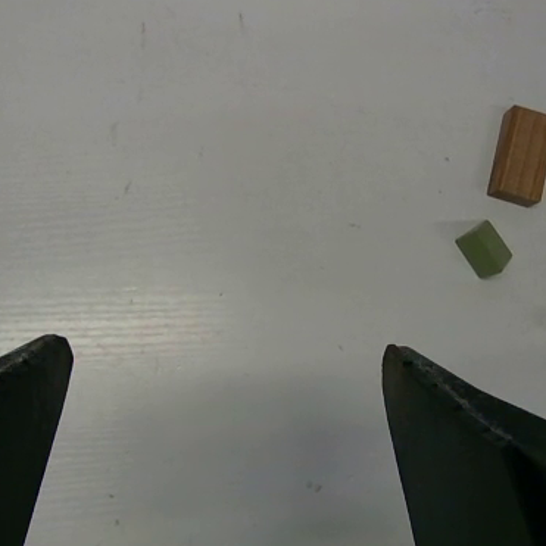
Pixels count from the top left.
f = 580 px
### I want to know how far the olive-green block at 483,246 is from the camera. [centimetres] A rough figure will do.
36 centimetres.

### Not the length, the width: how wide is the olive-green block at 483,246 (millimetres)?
24 millimetres.

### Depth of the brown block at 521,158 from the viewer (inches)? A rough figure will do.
14 inches.

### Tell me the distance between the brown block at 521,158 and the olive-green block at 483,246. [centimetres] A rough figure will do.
6 centimetres.

